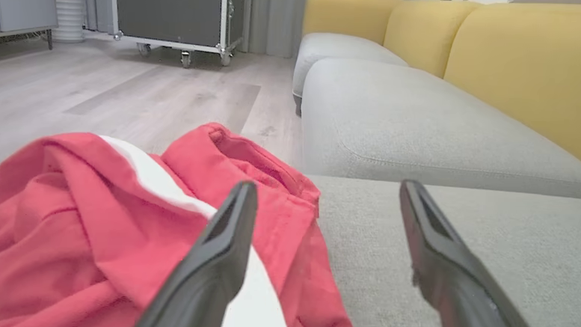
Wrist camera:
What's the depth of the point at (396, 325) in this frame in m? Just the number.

0.229

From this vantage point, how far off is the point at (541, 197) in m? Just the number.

0.431

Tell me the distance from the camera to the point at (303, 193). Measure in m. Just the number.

0.271

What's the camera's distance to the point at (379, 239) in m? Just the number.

0.314

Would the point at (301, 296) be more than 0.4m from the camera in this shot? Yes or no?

no

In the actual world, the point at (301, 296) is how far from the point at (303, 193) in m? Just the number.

0.097

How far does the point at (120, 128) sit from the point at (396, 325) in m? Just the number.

1.441

